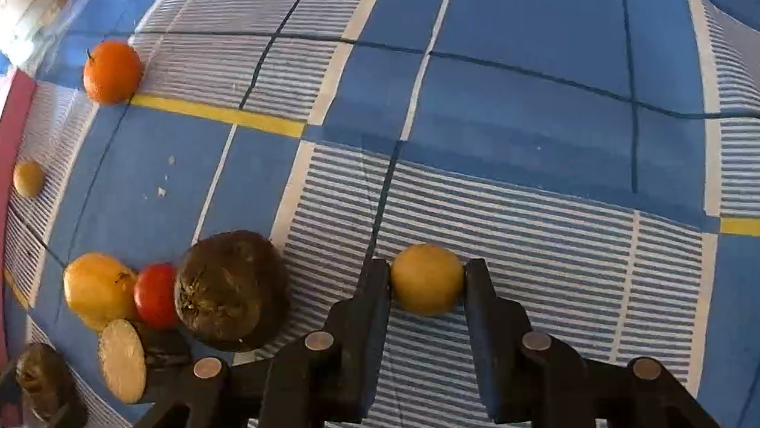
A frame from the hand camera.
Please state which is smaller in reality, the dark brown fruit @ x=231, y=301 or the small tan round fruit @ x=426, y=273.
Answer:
small tan round fruit
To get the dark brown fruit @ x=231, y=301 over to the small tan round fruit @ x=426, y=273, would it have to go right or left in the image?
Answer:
right
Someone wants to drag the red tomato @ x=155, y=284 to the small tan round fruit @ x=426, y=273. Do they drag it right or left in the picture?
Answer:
right
